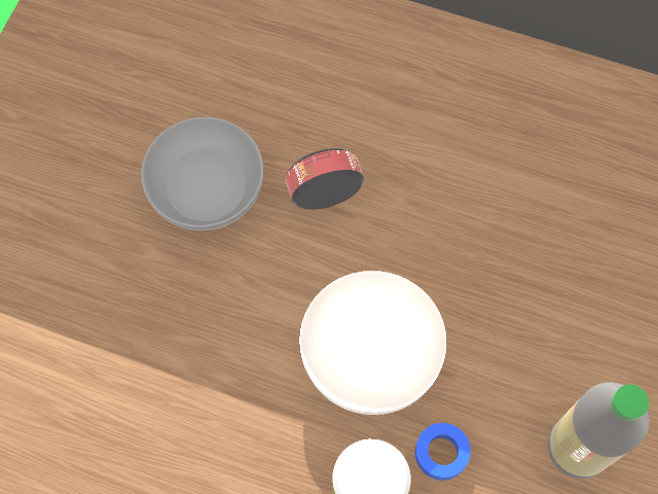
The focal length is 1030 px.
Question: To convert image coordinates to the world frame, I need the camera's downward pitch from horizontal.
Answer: 68°

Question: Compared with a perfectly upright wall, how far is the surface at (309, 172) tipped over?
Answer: 65°

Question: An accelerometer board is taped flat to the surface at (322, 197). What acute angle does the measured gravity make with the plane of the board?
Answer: 0°

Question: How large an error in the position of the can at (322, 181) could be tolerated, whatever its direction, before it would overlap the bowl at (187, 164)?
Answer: 1.0 in

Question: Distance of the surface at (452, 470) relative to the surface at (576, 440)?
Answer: 5.7 in

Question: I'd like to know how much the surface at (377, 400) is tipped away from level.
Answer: 40°

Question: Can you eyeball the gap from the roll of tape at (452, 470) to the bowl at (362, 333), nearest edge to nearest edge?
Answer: 1.3 in

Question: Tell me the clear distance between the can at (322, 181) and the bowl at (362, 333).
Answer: 4.2 in

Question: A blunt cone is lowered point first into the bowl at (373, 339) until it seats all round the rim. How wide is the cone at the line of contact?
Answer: 5.9 in

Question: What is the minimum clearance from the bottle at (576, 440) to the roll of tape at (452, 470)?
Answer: 3.3 in

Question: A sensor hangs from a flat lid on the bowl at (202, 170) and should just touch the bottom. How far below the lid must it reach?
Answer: 1.4 in

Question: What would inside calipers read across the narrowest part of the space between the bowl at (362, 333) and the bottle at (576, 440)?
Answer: 5.1 in

